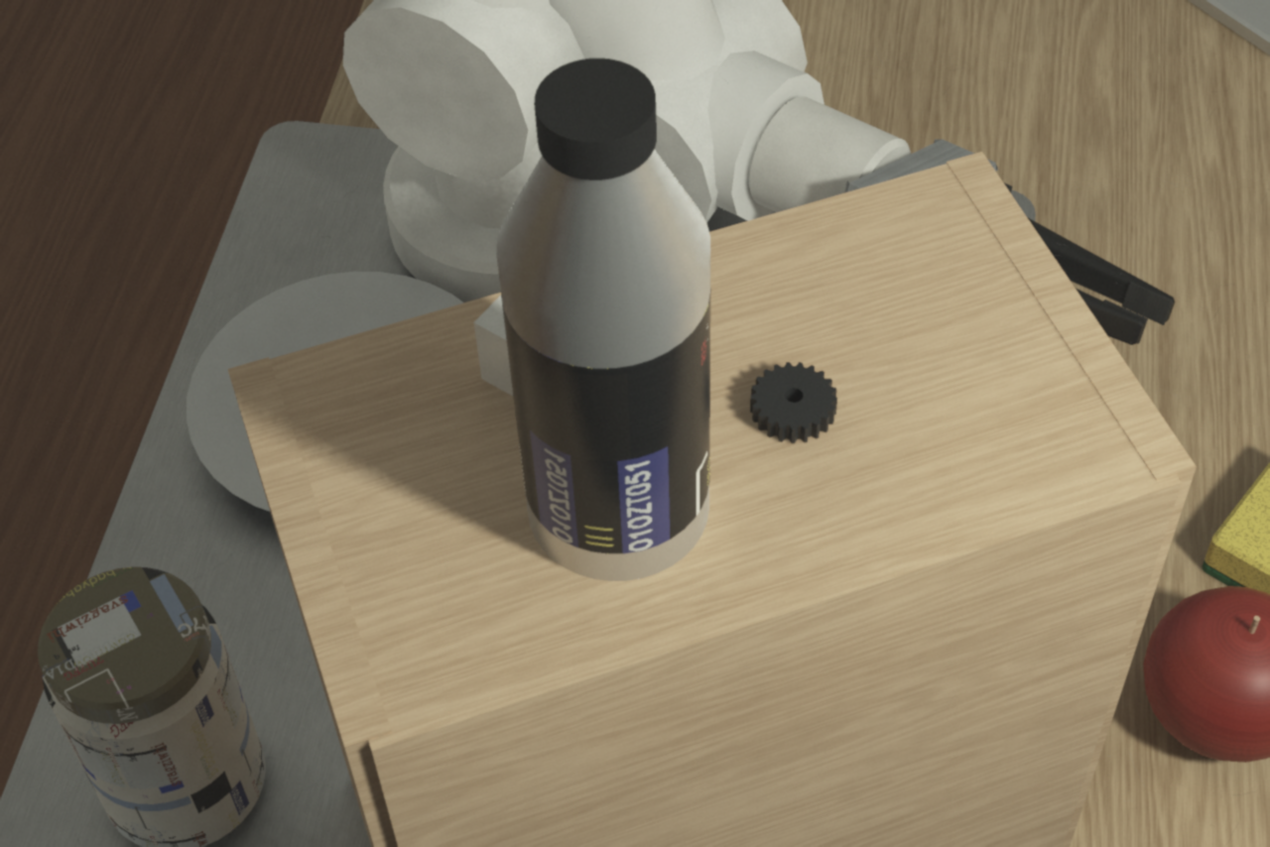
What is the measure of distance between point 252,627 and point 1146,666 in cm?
41.3

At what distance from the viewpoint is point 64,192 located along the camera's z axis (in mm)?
2331

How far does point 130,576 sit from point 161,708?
0.059 m

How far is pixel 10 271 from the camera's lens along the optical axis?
88.83 inches

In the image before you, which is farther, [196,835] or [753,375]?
[196,835]

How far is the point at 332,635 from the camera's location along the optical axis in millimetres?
592

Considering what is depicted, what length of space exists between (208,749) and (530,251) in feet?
1.261

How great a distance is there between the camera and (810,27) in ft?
3.901

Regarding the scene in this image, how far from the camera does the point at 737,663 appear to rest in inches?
23.86

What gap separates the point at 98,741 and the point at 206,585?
0.175 metres

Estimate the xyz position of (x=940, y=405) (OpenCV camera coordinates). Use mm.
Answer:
(99, -6, 640)

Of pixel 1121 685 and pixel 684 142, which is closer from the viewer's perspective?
pixel 1121 685

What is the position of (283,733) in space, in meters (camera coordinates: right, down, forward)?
(-0.161, 0.142, 0.901)

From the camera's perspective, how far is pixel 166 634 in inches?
30.92

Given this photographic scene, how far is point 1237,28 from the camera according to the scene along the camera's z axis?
117.0 centimetres

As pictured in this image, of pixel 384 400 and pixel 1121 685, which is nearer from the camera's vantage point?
pixel 384 400

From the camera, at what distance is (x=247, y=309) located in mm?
1036
